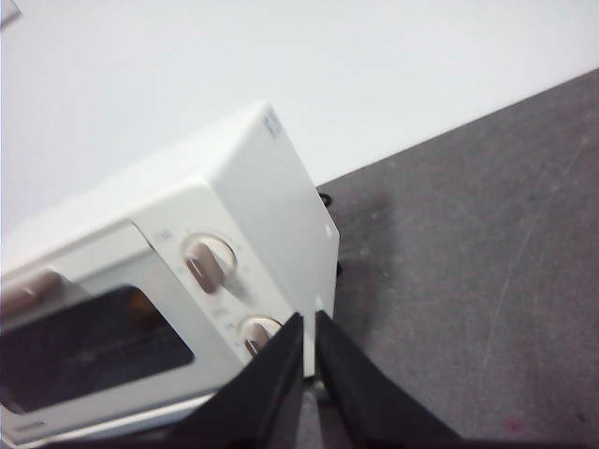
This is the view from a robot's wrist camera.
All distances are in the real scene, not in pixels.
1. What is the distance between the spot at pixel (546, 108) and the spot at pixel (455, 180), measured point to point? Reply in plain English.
The direct distance between the spot at pixel (546, 108) and the spot at pixel (455, 180) works out to 19.0 centimetres.
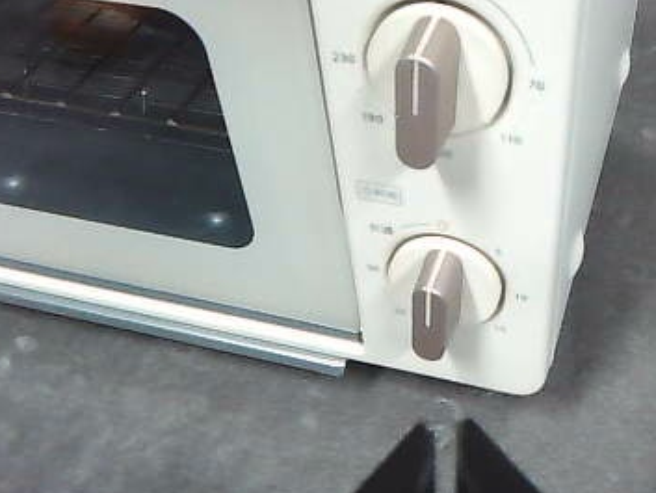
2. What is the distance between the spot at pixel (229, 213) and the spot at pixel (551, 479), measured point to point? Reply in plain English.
The direct distance between the spot at pixel (229, 213) and the spot at pixel (551, 479) works out to 14.1 centimetres.
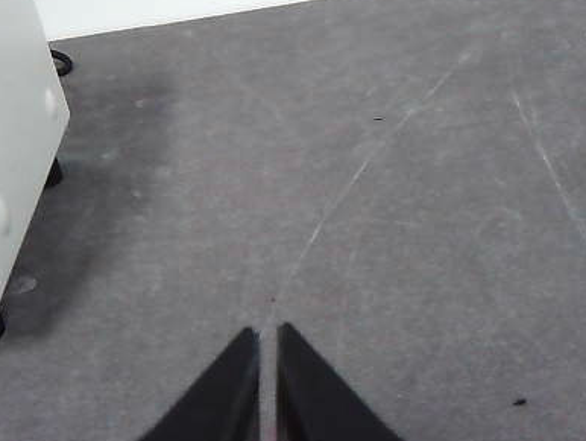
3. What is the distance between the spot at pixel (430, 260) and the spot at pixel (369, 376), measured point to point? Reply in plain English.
The direct distance between the spot at pixel (430, 260) and the spot at pixel (369, 376) works out to 7.8 centimetres.
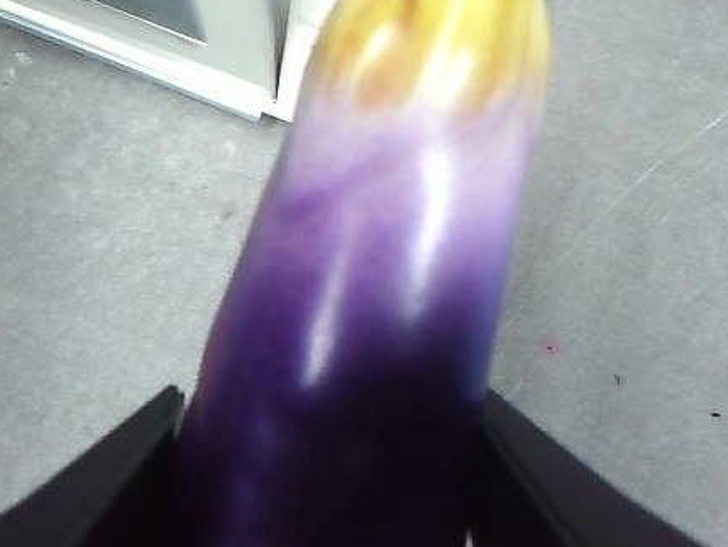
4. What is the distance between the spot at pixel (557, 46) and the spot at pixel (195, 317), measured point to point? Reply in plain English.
The direct distance between the spot at pixel (557, 46) and the spot at pixel (195, 317) works out to 28.3 centimetres.
